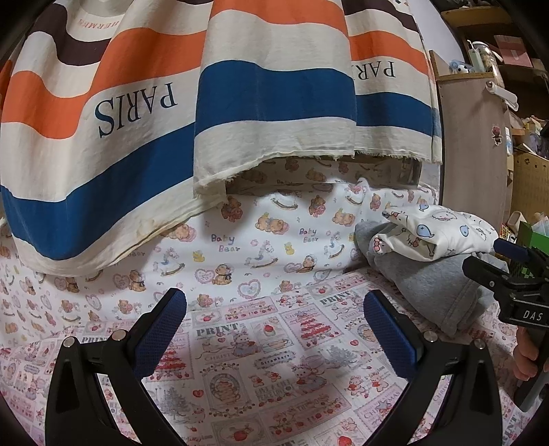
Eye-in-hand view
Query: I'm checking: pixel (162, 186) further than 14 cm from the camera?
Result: yes
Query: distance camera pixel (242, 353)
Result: 19.4 cm
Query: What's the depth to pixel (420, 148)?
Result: 29.1 cm
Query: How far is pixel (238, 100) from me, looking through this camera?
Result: 16.0 cm
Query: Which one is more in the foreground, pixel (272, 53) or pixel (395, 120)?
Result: pixel (272, 53)
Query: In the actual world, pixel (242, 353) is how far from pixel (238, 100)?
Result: 24.9 cm
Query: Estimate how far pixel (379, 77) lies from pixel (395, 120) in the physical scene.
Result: 8.5 cm
